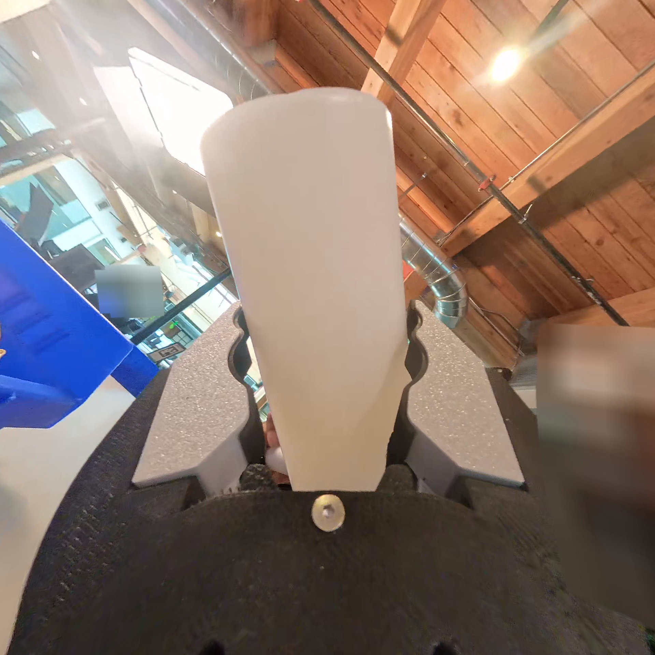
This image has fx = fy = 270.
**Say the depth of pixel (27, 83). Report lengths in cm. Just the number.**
405.6

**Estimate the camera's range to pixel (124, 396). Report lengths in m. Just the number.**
0.549

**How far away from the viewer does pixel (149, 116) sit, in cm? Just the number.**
63.7

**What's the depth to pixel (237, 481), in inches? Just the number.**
2.8

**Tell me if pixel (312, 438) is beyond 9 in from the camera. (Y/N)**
N

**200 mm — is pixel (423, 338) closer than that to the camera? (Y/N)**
Y

